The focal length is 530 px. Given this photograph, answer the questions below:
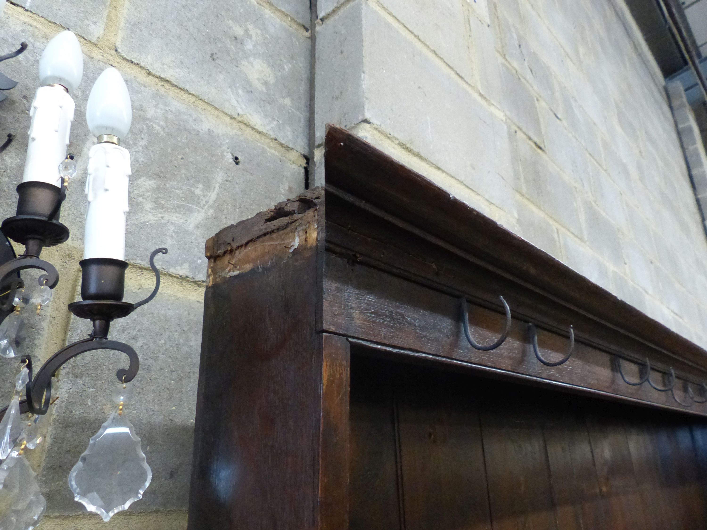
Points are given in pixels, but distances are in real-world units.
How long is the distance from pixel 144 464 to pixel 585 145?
174 cm

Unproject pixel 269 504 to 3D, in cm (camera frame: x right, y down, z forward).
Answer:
(-7, 19, 42)

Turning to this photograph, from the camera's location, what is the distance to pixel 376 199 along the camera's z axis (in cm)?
49

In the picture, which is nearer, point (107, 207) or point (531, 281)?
point (107, 207)

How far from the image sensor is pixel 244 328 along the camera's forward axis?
494 mm

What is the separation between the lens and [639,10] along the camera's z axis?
10.0 ft

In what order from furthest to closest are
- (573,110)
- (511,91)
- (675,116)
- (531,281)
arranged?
(675,116)
(573,110)
(511,91)
(531,281)

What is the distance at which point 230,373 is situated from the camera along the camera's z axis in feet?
1.62

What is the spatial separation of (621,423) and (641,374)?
0.24 m

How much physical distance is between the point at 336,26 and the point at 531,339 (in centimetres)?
56

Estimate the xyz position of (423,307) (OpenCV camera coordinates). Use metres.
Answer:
(0.07, 0.05, 0.56)

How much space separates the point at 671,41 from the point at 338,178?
3.68 metres

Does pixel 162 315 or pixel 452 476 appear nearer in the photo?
pixel 162 315

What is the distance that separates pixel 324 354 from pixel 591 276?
1238mm

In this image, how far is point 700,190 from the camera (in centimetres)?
327

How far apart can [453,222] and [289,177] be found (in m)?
0.31

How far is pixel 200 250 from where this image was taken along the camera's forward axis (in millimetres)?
630

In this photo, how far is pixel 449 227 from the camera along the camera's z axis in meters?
0.56

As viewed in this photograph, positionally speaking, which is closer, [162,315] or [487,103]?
[162,315]

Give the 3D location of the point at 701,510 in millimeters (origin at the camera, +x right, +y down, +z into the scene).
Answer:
(1018, 718, 1541)

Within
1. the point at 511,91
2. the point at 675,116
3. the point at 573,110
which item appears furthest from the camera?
the point at 675,116

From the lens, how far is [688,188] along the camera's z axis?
3.18 metres

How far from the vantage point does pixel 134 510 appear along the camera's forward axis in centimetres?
51
